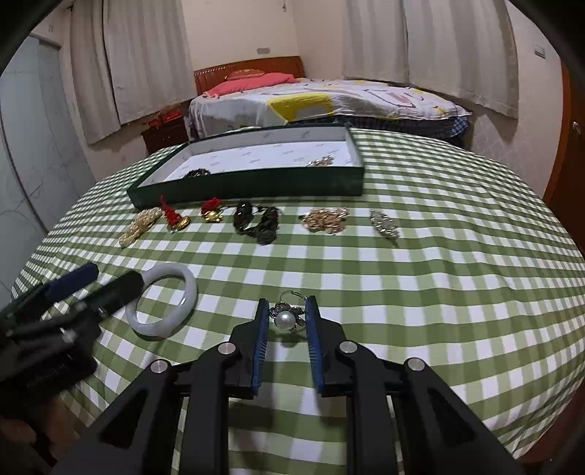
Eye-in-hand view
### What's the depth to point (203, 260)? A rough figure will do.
189 millimeters.

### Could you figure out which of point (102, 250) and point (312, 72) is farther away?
Point (312, 72).

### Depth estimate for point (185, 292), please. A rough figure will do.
154 millimeters.

